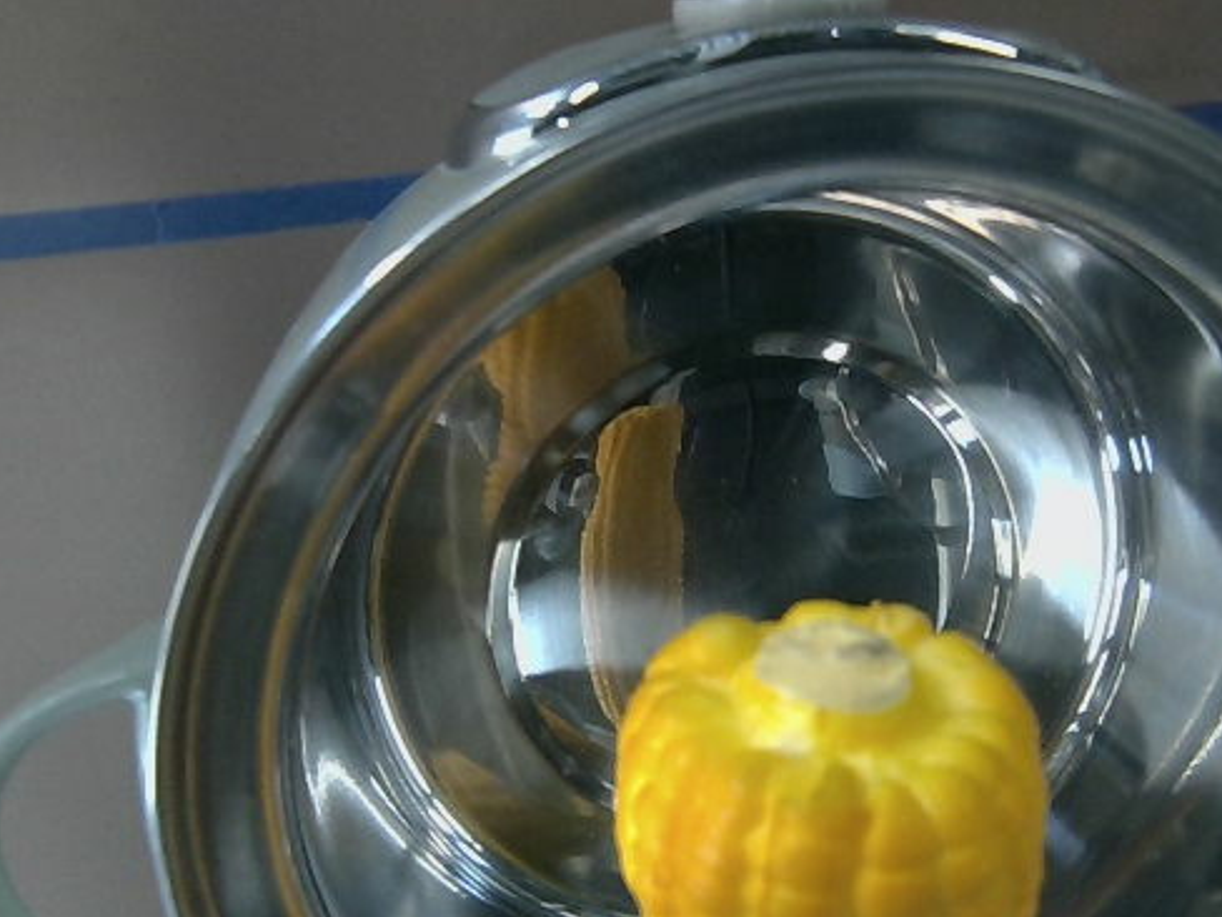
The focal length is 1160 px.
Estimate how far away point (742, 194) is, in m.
0.180
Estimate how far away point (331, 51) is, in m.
0.272
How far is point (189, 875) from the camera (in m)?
0.184
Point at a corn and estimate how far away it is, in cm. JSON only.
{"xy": [830, 777], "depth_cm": 10.9}
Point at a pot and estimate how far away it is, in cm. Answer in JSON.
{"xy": [780, 306], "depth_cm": 26.7}
